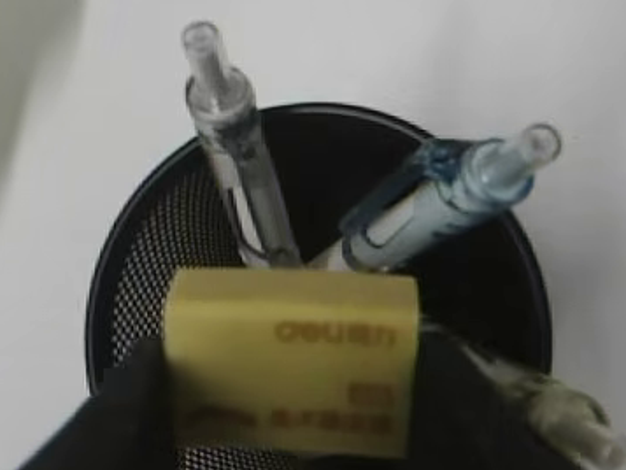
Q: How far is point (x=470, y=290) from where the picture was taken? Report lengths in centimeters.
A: 17.2 centimeters
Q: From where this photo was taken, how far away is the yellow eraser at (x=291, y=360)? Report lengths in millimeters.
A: 107 millimeters
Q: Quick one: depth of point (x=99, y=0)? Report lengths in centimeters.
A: 25.5 centimeters
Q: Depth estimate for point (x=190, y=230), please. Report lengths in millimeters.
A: 177 millimeters
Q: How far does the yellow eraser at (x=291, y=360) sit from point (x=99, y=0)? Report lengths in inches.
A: 7.1 inches
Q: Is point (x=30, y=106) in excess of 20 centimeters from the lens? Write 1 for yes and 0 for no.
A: 1
